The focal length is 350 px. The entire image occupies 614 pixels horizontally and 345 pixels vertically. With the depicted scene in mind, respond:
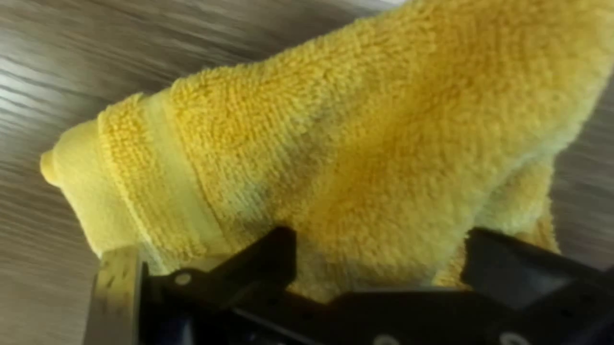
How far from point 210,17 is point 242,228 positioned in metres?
0.080

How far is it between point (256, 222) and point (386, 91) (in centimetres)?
6.8

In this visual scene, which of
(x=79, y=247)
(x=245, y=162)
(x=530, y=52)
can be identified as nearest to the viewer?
(x=530, y=52)

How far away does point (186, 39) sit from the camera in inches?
5.13

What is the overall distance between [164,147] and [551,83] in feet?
0.410

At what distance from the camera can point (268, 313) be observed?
3.14 inches

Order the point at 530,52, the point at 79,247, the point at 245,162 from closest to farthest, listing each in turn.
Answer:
the point at 530,52 → the point at 245,162 → the point at 79,247

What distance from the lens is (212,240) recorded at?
0.450 ft

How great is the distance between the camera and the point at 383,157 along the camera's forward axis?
0.119 meters

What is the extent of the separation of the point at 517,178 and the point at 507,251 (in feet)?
0.086

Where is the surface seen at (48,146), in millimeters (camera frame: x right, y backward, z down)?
(-104, -141, -11)

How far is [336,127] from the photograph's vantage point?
0.403ft

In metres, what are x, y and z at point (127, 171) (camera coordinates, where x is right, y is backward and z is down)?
(-0.063, -0.125, -0.001)

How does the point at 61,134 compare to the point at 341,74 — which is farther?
the point at 61,134

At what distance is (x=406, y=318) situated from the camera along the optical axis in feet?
0.265

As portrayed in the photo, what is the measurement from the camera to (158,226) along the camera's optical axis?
5.19 inches

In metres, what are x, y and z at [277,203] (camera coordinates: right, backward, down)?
(-0.011, -0.134, 0.011)

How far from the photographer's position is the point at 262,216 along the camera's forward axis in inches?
5.31

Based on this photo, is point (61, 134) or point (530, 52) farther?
point (61, 134)

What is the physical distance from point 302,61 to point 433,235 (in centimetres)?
7.3

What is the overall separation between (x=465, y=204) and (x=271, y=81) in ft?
0.252

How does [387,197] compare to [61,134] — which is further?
[61,134]

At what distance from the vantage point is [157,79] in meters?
0.133
